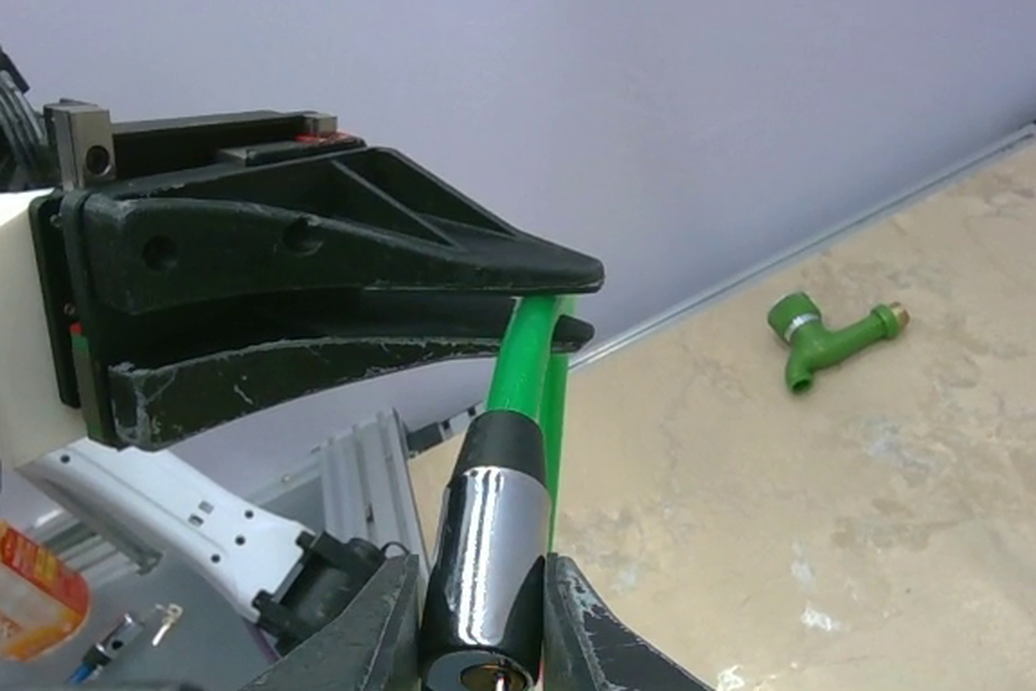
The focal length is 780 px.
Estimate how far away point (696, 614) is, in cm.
53.5
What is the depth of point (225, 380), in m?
0.187
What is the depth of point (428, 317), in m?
0.204
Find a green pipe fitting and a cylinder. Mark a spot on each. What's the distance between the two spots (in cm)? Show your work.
Green pipe fitting: at (821, 346), depth ≈ 61.1 cm
Cylinder: at (482, 612), depth ≈ 12.9 cm
Offset in the image plane ≈ 27.8 cm
Depth offset = 61.1 - 12.9 = 48.2 cm
Total distance = sqrt(offset in the image plane^2 + depth offset^2) = sqrt(27.8^2 + 48.2^2) = 55.6 cm
